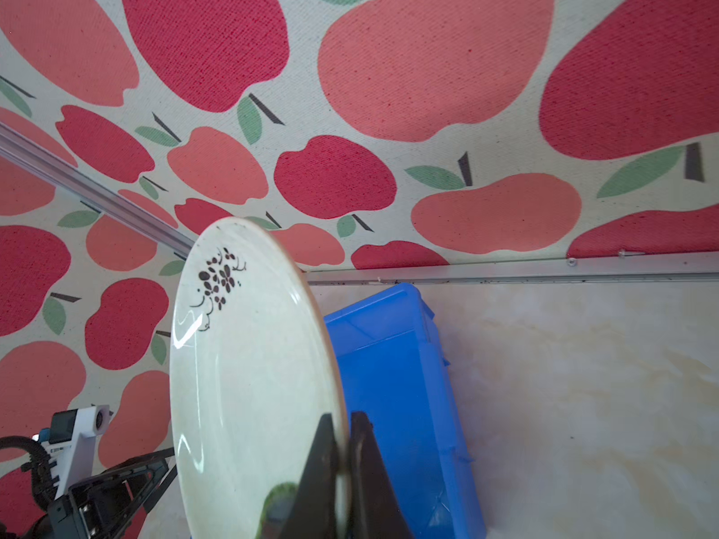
### How far is pixel <283, 358> from me, looking through this camera? Measure in centimeters.
12.7 centimetres

### Who is nearer to the camera, pixel <492, 117> or pixel <503, 355>?
Pixel <492, 117>

### What's the distance to pixel <17, 511> from the camera position? Measure in centimeters.
50.4 centimetres

### What's the z-distance of pixel <632, 421> from the camera? Measure in centimeters.
29.0 centimetres

### What's the z-distance of pixel <407, 416> from the camera? Measure in centimeters.
39.2 centimetres

### Give me the range from the camera to pixel <206, 508>. Measure in centimeters.
15.4 centimetres

### What is the distance between pixel <632, 421> and pixel <407, 416>, measured point to point? Measure in centimeters.
21.5 centimetres

### Distance of pixel <206, 508> relative to pixel <17, 511>? Measure in centimeters.
68.2 centimetres

